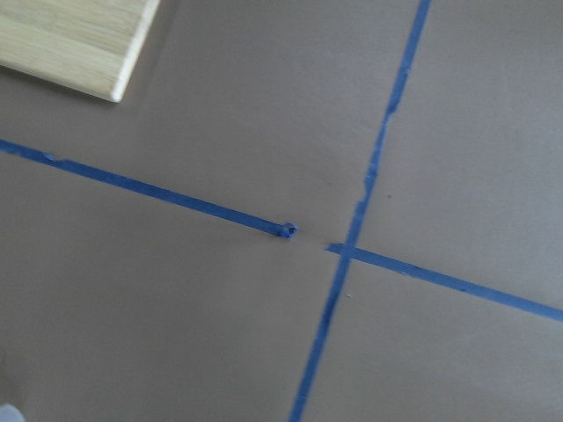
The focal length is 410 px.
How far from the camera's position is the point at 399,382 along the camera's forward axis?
13.93 inches

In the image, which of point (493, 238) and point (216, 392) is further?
point (493, 238)

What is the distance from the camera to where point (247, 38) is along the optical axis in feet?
1.19

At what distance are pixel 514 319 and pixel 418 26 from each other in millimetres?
282

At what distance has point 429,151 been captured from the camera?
1.212ft

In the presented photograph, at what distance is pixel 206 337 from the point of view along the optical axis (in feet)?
1.13

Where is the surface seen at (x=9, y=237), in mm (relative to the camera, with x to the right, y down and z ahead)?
(-227, 23, 337)

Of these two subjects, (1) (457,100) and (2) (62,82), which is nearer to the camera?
(2) (62,82)

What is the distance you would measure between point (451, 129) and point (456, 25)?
9.9 cm

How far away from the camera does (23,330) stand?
0.33 meters

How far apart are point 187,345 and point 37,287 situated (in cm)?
13.3

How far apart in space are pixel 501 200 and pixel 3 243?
1.427ft

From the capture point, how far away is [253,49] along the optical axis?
1.193ft

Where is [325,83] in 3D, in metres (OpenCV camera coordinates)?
(0.039, -0.113, 0.366)

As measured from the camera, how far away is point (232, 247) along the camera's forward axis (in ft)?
1.15

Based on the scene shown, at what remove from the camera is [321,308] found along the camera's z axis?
13.88 inches

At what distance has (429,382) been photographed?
0.36 m

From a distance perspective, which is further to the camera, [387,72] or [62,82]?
[387,72]

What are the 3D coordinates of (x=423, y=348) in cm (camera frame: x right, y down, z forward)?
(12.4, 12.2, 35.7)

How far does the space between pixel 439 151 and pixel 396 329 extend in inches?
6.46

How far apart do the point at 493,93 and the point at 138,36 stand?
0.32 meters
